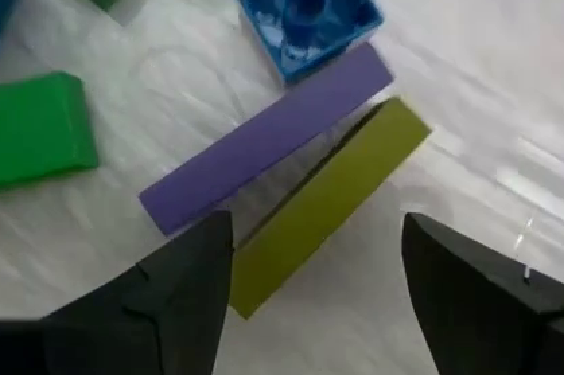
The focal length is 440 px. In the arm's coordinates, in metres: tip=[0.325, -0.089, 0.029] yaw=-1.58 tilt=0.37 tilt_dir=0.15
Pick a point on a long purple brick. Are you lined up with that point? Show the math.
Long purple brick: at (265, 140)
Going straight down, the gripper lands at: (321, 225)
Error right in the image ≈ -0.015 m
Error up in the image ≈ 0.024 m
Image right, in the arm's axes = (cos(yaw), sin(yaw)) = (cos(-1.58), sin(-1.58)) = (-0.009, -1.000)
Image up, in the arm's axes = (-sin(yaw), cos(yaw)) = (1.000, -0.009)
Move = error right × image right + error up × image up = -0.015 × (-0.009, -1.000) + 0.024 × (1.000, -0.009) = (0.024, 0.015) m
New position = tip + move = (0.325, -0.089) + (0.024, 0.015) = (0.349, -0.074) m
Distance to move = √(0.024² + 0.015²) = 0.028 m
Lined up (within 0.02 m)? 0.028 ≥ 0.02, so no
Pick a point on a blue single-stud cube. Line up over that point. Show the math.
Blue single-stud cube: at (304, 3)
Going straight down, the gripper lands at: (321, 225)
Error right in the image ≈ -0.005 m
Error up in the image ≈ 0.064 m
Image right, in the arm's axes = (cos(yaw), sin(yaw)) = (cos(-1.58), sin(-1.58)) = (-0.009, -1.000)
Image up, in the arm's axes = (-sin(yaw), cos(yaw)) = (1.000, -0.009)
Move = error right × image right + error up × image up = -0.005 × (-0.009, -1.000) + 0.064 × (1.000, -0.009) = (0.064, 0.004) m
New position = tip + move = (0.325, -0.089) + (0.064, 0.004) = (0.389, -0.085) m
Distance to move = √(0.064² + 0.004²) = 0.064 m
Lined up before the move (within 0.02 m)? 0.064 ≥ 0.02, so no
